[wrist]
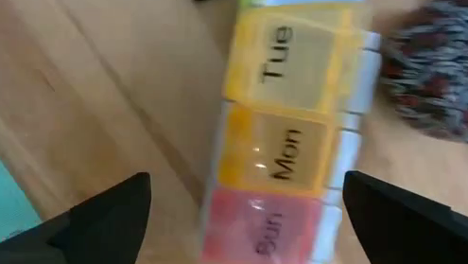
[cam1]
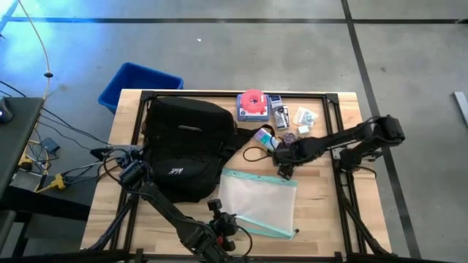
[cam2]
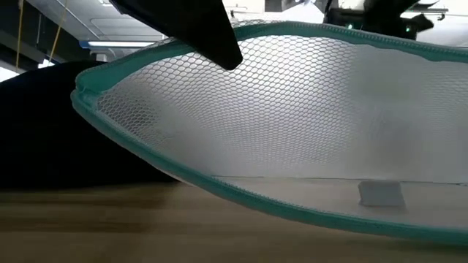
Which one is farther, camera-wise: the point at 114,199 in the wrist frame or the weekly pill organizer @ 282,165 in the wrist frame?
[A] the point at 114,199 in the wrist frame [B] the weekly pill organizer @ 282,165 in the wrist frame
B
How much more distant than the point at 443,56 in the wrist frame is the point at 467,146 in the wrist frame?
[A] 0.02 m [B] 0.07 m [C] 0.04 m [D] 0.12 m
C
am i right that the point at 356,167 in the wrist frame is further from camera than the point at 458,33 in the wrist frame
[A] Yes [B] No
A
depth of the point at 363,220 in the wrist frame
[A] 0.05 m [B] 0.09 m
B
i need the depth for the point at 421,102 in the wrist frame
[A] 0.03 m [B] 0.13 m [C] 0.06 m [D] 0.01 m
B
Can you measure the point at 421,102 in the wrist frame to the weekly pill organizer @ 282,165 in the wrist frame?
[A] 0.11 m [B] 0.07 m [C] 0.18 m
B
